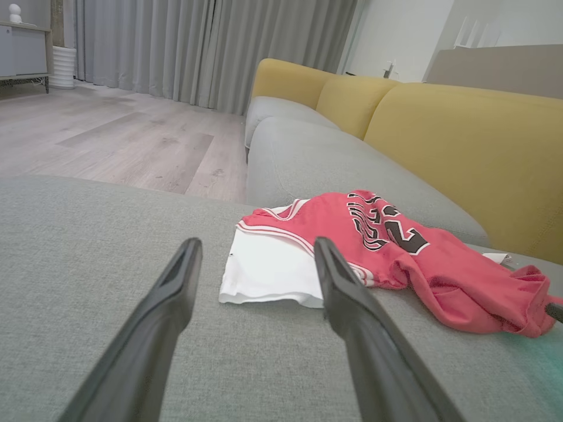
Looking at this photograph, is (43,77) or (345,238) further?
(43,77)

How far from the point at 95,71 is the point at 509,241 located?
13.195 feet

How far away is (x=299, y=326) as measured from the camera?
0.220 metres

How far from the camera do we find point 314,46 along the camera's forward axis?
11.158 feet

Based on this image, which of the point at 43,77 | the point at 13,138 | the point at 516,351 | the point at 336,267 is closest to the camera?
the point at 336,267

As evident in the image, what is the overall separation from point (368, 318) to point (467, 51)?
1875mm

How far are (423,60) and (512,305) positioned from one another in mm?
1970

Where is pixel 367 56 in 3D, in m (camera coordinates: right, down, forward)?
(0.770, -1.396, 2.697)

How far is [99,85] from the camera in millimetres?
3120

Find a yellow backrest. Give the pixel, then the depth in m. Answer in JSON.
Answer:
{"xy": [496, 158], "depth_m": 0.823}

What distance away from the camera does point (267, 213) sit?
381mm

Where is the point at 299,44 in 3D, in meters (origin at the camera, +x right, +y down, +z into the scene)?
(0.206, -1.910, 3.374)

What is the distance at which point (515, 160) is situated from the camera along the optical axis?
770 millimetres

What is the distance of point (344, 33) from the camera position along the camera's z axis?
3.390 meters

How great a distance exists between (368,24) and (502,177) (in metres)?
2.666

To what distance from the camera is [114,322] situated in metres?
0.180

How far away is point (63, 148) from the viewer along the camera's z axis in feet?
4.378
